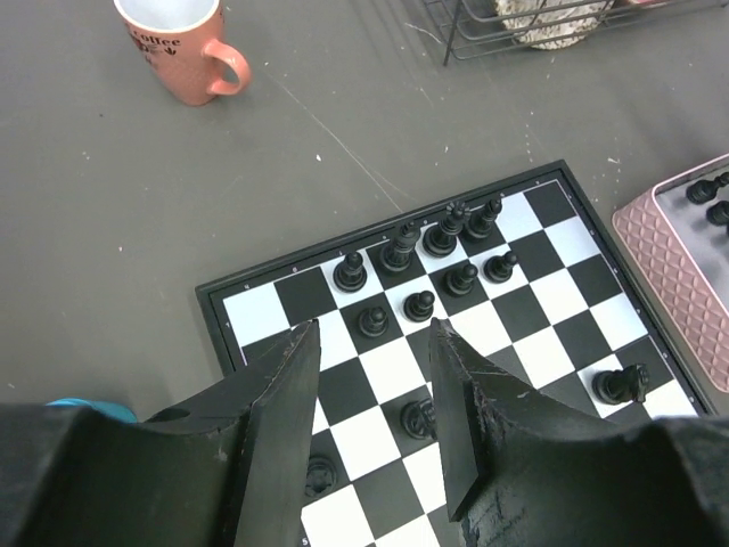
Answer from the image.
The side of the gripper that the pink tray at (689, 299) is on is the right.
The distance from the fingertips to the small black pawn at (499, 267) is 7.9in.
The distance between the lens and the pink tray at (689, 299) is 13.5in.
